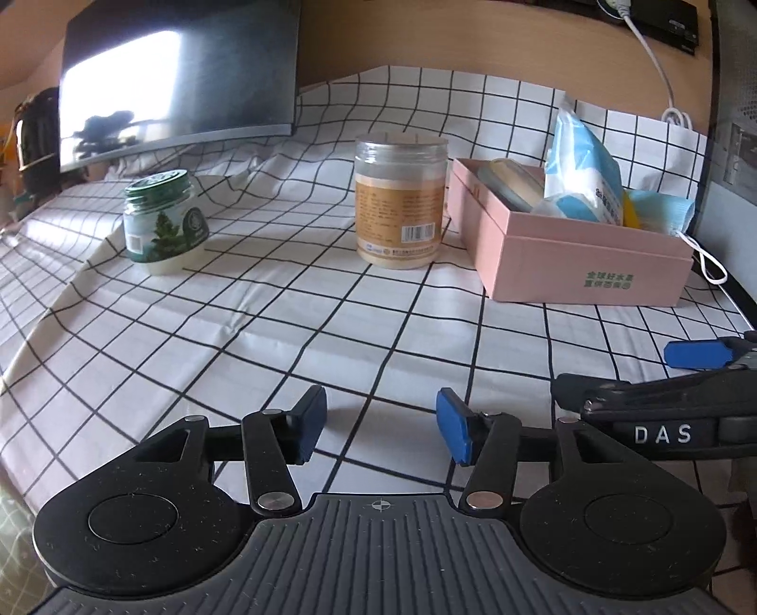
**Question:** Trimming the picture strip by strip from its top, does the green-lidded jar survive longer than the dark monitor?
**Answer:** Yes.

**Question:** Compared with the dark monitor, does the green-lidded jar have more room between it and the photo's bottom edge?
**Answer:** No.

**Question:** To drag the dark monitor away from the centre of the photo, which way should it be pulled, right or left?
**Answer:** Left.

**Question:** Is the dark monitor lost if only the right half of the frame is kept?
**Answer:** Yes.

